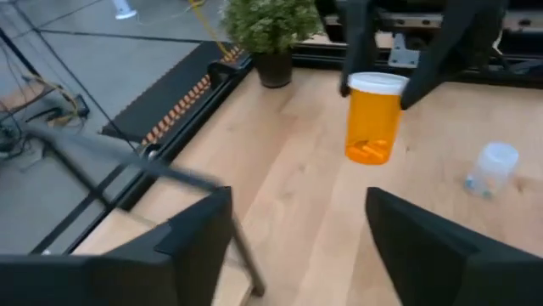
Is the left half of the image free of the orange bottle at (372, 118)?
Yes.
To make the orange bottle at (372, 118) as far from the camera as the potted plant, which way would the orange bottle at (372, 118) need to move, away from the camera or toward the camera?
Away from the camera.
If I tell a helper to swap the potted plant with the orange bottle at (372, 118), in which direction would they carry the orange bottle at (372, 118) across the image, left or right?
Left.
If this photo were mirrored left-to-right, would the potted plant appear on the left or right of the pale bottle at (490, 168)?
Right.
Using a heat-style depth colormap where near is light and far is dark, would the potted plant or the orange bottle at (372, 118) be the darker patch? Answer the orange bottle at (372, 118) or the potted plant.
The potted plant.
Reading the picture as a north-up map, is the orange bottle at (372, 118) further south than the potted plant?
Yes.
